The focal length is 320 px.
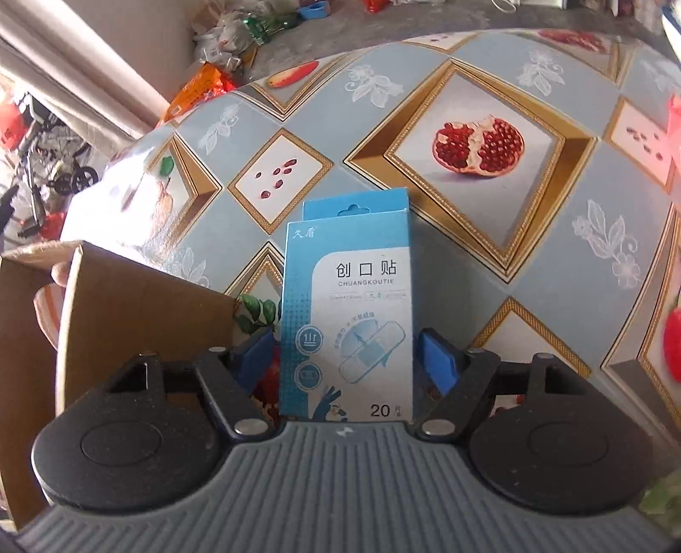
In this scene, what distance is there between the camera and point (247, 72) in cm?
111.5

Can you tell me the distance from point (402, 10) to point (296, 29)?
0.472 metres

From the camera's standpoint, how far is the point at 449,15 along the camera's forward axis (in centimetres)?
89.6

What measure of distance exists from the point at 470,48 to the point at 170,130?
33.5cm

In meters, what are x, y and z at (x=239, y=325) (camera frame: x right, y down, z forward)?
(-0.072, 0.044, 0.204)

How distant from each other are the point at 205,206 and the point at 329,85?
150 mm

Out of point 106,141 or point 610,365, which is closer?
point 610,365

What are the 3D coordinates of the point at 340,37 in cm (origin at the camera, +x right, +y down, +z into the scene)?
(-2.4, -85.7, 101.2)

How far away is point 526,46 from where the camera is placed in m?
0.209

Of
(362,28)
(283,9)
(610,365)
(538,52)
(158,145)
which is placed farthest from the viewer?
(283,9)

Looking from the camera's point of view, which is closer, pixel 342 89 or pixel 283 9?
pixel 342 89

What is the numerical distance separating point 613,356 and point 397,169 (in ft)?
0.593

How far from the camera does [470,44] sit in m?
0.225

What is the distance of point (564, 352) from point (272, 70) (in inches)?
50.19

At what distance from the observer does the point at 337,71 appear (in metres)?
0.255

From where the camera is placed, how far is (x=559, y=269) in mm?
153

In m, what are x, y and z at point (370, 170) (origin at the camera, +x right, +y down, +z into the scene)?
(0.016, -0.060, 0.208)

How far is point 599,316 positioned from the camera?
13.9 centimetres

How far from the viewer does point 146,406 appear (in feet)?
0.189

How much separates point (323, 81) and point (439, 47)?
0.364ft

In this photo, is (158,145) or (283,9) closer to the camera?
(158,145)

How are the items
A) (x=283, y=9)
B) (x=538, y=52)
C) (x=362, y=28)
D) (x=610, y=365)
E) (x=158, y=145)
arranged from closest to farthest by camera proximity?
1. (x=610, y=365)
2. (x=538, y=52)
3. (x=158, y=145)
4. (x=362, y=28)
5. (x=283, y=9)

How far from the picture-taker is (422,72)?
0.224m
